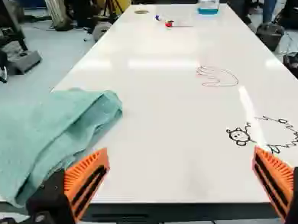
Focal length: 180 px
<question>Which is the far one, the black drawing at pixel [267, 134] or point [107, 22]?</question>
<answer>It's point [107, 22].</answer>
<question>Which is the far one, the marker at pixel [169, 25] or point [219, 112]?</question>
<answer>It's the marker at pixel [169, 25].</answer>
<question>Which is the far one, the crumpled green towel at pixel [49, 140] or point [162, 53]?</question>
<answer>It's point [162, 53].</answer>
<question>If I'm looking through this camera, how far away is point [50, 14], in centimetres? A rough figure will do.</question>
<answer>The depth is 356 cm.</answer>
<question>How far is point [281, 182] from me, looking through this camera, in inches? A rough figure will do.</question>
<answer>Maybe 5 in.</answer>
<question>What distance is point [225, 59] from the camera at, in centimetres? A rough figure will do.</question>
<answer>Somewhere near 52 cm.</answer>
